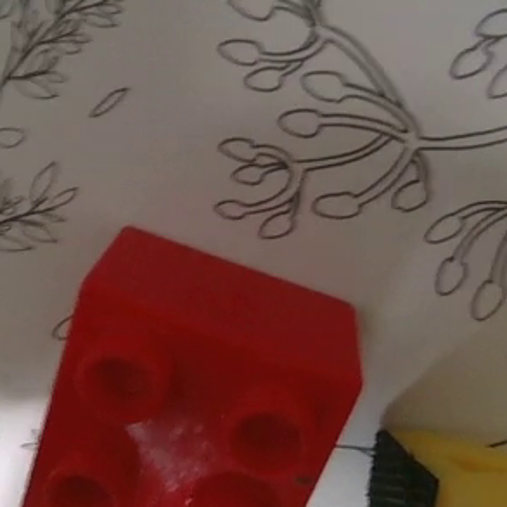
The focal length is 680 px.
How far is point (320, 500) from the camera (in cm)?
9.6
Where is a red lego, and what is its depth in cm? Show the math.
Location: (192, 400)
Edge pixels: (45, 420), (310, 494)
Span in the image = √((310 − 45)² + (494 − 420)²) = 275 px
Actual span ≈ 3.2 cm
Depth = focal length × actual span / span in the image = 680 × 3.2 / 275 = 7.9 cm
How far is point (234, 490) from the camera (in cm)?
7.8
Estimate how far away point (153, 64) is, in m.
0.082
